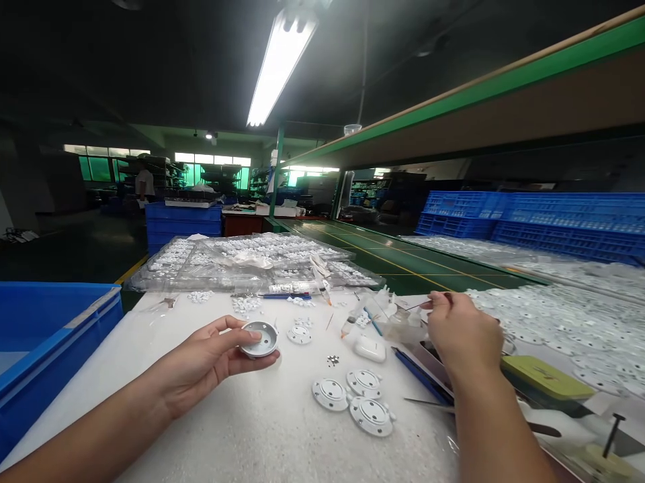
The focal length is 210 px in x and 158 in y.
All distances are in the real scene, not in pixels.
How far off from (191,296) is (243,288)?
12.0 centimetres

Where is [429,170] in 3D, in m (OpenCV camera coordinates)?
(3.791, -3.613, 9.760)

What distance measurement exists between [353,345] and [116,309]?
453 mm

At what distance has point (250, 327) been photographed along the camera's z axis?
0.228 m

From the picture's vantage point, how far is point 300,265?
2.195ft

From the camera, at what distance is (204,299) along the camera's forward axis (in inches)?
16.12

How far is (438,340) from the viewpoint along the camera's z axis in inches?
12.39

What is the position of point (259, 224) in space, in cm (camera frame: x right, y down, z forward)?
(-60.5, -22.8, 200.8)

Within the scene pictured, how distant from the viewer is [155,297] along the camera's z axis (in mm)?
402

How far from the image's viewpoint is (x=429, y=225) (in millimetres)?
2078

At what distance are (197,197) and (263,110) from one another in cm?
91.1

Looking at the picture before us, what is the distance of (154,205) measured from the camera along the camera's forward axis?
1405 millimetres

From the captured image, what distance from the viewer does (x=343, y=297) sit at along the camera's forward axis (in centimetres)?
57.6

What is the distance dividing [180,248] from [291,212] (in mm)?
1475

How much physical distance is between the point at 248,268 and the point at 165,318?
10.18 inches

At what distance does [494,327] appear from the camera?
1.059ft

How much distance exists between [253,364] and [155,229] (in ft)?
6.766

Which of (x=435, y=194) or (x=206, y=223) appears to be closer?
(x=206, y=223)

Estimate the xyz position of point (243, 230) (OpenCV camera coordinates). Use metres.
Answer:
(-0.729, -0.142, 1.892)
